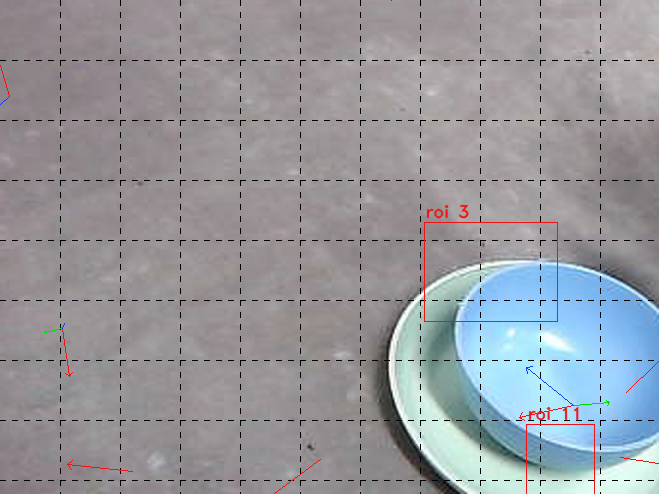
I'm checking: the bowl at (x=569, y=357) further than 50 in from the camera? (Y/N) N.
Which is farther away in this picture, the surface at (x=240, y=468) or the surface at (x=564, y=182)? The surface at (x=564, y=182).
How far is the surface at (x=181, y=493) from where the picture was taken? About 17.6 in.
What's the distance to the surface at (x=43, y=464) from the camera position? About 17.9 in.
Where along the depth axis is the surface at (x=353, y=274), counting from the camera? About 22.7 in.
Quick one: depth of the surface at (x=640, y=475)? About 18.6 in.
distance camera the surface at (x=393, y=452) About 18.8 in.
